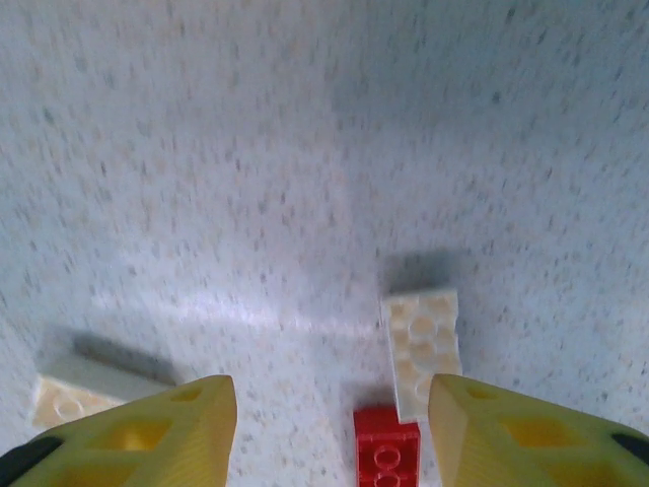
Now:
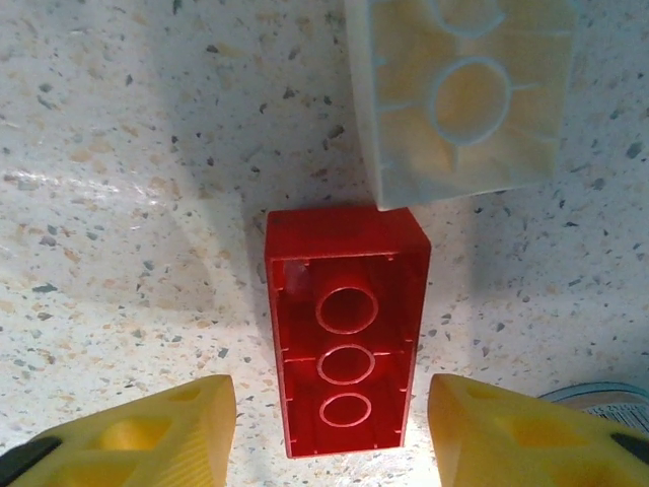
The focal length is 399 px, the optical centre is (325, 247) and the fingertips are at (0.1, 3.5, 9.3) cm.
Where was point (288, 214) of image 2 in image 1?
[362, 412]
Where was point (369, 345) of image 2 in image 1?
[398, 473]
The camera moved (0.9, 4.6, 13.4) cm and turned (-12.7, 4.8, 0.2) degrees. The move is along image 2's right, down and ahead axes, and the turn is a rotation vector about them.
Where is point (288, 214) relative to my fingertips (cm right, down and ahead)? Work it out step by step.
In image 1: (362, 412)
Lens distortion: small
With the camera's turn undone = (362, 412) rotated by (12.7, -4.8, -0.2) degrees = (327, 315)
Parallax in y = 315 − 214 = 101 px
Pixels from centre = 315 − 247 = 68 px
Depth = (focal length × move down − pixels from centre × move ahead) / parallax = (399 × 4.6 − 68 × 13.4) / 101 = (1835.4 − 911.2) / 101 = 924.2 / 101 = 9.2 cm
Right of the camera = (x − centre x) × depth / focal length = (288 − 325) × 9.2 / 399 = -0.9 cm
Down from the camera = (y − centre y) × depth / focal length = (214 − 247) × 9.2 / 399 = -0.8 cm
Offset = (right, down, depth) − fingertips = (-0.9, -0.8, 9.2) − (0.1, 3.5, 9.3) = (-1.0, -4.3, -0.1) cm
Is that point where the fingertips would close? no
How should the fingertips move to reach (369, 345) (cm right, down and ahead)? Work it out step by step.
In image 1: (398, 473)
Lens distortion: small, but the parallax is too slight for a reliable depth
Depth by eye ≈ 9.0 cm
Right of the camera = (x − centre x) × depth / focal length = (369 − 325) × 9.0 / 399 = 1.0 cm
Down from the camera = (y − centre y) × depth / focal length = (345 − 247) × 9.0 / 399 = 2.2 cm
Offset = (right, down, depth) − fingertips = (1.0, 2.2, 9.0) − (0.1, 3.5, 9.3) = (0.9, -1.3, -0.3) cm
Is that point where the fingertips would close? maybe
